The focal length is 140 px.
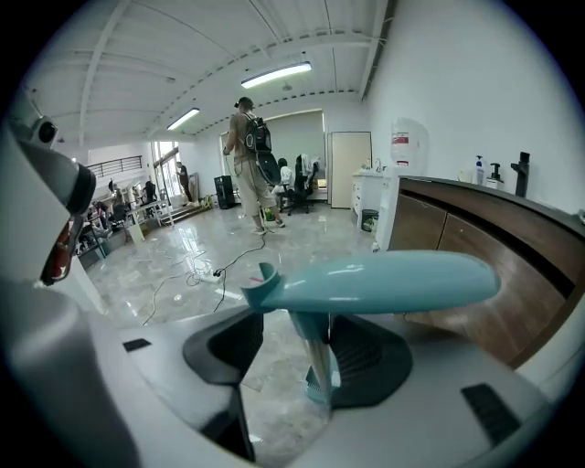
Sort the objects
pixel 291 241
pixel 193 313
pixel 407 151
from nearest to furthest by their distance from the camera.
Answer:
pixel 193 313 → pixel 407 151 → pixel 291 241

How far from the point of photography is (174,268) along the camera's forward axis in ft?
4.181

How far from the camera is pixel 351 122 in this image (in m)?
2.647

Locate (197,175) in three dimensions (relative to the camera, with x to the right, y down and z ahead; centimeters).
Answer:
(-352.0, -223.7, 415.0)

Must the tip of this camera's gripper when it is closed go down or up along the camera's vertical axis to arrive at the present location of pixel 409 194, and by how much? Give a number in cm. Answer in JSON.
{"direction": "up", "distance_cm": 24.6}

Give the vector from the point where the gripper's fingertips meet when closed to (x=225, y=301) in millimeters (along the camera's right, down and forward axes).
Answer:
(-505, 426, 791)

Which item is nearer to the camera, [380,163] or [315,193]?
[380,163]

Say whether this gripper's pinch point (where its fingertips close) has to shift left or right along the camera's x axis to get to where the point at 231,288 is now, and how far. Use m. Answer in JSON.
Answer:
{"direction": "left", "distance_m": 0.505}

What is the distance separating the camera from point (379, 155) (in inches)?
82.88

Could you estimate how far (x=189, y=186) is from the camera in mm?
4209

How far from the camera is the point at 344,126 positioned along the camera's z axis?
274.1 cm

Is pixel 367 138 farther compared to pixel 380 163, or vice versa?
pixel 367 138

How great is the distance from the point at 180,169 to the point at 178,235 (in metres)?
3.124

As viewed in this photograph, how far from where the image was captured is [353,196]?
95.45 inches

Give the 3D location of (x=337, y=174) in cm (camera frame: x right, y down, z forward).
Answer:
(100.6, -145.6, 296.7)

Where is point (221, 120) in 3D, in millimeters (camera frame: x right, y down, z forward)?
(-2257, -3600, 3195)

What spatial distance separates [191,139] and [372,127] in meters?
5.415

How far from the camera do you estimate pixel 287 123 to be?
317.9cm

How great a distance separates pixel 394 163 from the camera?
1.057 m

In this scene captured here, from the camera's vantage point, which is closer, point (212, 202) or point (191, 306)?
point (191, 306)

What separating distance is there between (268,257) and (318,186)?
116.93 inches

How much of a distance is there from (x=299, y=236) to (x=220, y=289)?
117.7 centimetres

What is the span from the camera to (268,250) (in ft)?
5.095

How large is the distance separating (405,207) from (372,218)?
131.4 cm

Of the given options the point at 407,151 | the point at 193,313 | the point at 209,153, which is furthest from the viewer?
the point at 209,153

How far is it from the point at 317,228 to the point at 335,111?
316.6 cm

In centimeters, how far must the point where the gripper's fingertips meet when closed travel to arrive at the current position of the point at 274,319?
82.1
